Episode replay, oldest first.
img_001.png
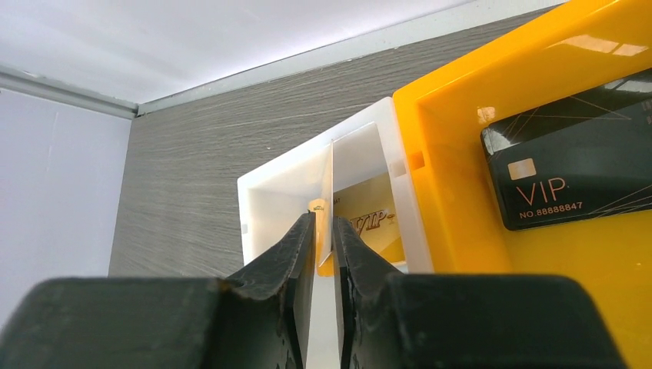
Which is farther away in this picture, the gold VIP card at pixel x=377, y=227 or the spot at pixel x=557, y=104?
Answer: the gold VIP card at pixel x=377, y=227
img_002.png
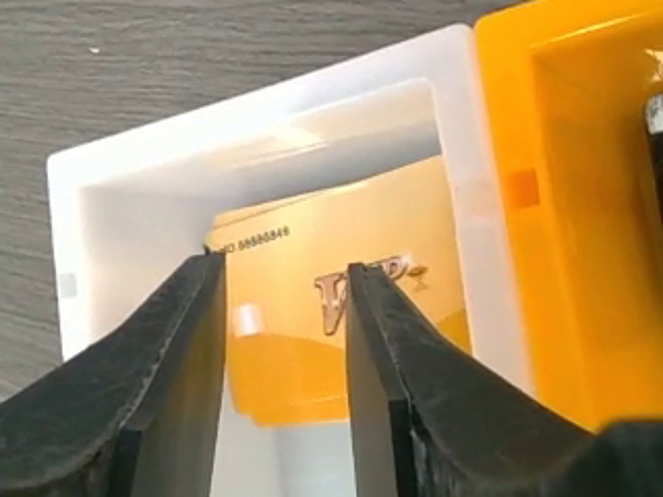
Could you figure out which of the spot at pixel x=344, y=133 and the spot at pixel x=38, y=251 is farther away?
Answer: the spot at pixel x=38, y=251
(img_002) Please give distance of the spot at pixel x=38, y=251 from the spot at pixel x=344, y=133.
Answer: approx. 0.186 metres
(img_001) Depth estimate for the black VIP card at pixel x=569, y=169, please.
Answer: approx. 0.146 metres
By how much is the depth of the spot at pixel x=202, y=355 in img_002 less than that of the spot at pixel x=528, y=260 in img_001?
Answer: 0.049 metres
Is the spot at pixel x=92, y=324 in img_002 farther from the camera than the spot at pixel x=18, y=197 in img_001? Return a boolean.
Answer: false
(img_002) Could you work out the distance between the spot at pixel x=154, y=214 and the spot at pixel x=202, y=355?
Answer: approx. 0.130 metres
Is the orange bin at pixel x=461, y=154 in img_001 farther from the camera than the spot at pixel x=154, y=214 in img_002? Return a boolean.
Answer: false
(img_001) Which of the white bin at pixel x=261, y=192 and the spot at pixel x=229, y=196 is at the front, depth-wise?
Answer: the white bin at pixel x=261, y=192
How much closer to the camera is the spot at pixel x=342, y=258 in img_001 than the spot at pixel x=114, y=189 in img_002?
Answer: 0.136 metres
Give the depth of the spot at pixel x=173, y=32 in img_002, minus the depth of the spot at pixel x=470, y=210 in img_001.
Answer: 0.172 metres
